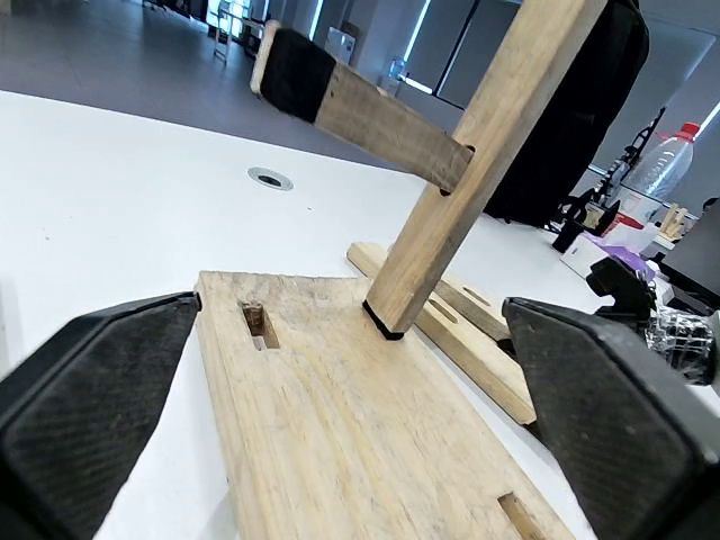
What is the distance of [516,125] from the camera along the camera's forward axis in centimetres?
18.4

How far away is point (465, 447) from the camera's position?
17.7 centimetres

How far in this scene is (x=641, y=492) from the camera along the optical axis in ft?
0.162

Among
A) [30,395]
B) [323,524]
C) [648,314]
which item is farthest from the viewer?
[648,314]

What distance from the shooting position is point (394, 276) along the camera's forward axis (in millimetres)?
233

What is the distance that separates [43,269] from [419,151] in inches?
8.71

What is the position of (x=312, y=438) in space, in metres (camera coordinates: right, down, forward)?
(-0.021, 0.065, 0.148)

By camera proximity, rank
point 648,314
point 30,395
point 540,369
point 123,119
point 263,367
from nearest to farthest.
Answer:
point 30,395
point 540,369
point 263,367
point 648,314
point 123,119

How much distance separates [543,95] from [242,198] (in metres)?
0.287

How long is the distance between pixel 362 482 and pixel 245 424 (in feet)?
0.177

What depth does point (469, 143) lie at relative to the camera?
201 mm

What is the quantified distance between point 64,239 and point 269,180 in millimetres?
246

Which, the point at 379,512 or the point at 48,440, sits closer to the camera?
the point at 48,440

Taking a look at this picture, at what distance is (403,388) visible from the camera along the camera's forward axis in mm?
196

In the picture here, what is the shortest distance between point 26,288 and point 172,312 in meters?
0.164

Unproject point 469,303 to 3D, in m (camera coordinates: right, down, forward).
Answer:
(0.105, 0.015, 0.326)

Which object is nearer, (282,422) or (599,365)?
(599,365)

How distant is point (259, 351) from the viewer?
0.176 metres

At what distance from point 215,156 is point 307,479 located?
0.398m

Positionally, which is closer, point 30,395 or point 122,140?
point 30,395

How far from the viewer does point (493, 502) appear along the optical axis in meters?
0.157

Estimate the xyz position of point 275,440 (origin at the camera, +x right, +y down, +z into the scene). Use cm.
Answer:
(-3.5, 6.3, 14.1)

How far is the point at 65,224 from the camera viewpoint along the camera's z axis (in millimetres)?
230
